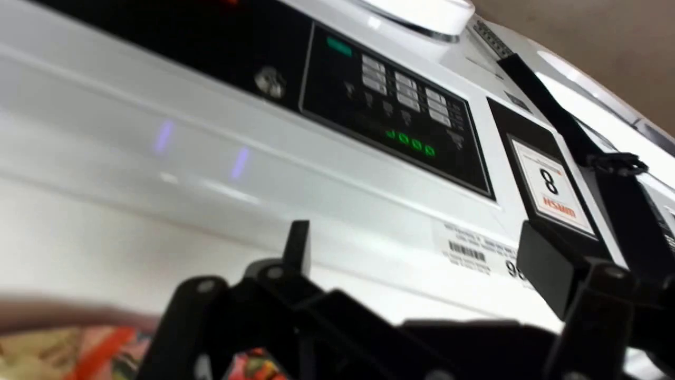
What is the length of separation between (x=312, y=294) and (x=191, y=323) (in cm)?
3.0

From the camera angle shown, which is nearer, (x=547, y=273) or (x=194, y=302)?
(x=194, y=302)

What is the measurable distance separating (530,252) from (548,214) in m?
0.23

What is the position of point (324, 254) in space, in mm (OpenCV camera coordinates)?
(-9, 36, 226)

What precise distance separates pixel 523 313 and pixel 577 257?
169 mm

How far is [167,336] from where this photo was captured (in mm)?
89

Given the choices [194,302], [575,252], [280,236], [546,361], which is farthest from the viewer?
[280,236]

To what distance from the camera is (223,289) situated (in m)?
0.11

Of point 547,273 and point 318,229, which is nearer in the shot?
point 547,273

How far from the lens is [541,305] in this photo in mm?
277

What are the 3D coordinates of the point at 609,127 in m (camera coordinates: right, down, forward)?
(0.445, -0.105, 0.639)

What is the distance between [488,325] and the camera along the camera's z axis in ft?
0.32

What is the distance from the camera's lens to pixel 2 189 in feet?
0.55

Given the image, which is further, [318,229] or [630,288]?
[318,229]

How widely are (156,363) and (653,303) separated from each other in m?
0.13

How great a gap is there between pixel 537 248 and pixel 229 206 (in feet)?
0.48

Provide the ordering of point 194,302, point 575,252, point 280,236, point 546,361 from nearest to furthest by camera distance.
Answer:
point 546,361
point 194,302
point 575,252
point 280,236

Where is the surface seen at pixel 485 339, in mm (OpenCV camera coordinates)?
(34, 35, 91)

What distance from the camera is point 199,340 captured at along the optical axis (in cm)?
8.8

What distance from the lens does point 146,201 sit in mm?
192

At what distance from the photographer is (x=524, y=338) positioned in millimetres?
91

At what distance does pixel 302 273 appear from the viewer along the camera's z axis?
128 mm
